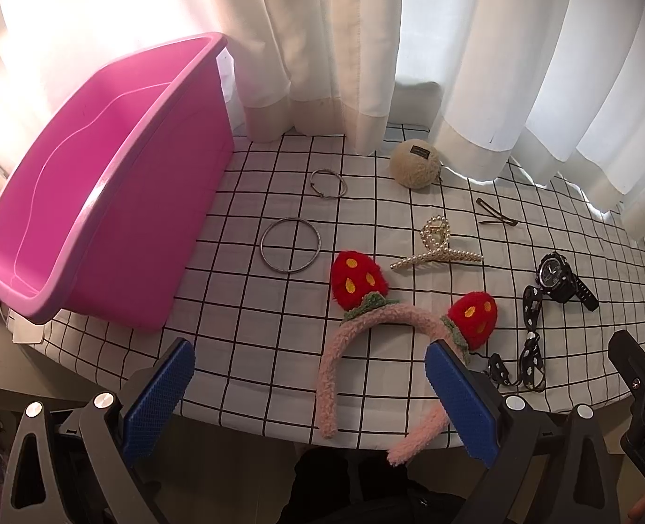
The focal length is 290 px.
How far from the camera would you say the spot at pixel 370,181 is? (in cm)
roughly 37.6 centimetres
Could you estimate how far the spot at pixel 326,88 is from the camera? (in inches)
roughly 13.2 inches
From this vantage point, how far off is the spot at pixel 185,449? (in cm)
roughly 80.6 centimetres
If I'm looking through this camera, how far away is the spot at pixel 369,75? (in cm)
roughly 27.8 centimetres
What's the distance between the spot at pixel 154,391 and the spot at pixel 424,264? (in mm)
roughly 310 millimetres
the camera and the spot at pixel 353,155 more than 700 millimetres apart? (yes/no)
no
